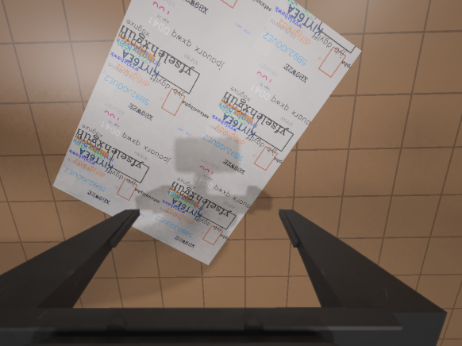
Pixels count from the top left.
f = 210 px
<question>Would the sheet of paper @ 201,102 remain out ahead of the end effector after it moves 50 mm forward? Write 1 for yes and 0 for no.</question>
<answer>1</answer>
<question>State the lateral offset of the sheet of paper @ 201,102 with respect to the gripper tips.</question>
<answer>Around 1.6 cm left.</answer>
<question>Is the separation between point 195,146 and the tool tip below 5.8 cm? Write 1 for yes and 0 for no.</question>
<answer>0</answer>
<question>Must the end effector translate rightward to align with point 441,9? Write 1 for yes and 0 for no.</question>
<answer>1</answer>
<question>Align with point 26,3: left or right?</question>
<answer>Left, judging by the image.</answer>
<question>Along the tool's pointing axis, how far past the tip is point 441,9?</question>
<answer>Roughly 10.8 cm.</answer>
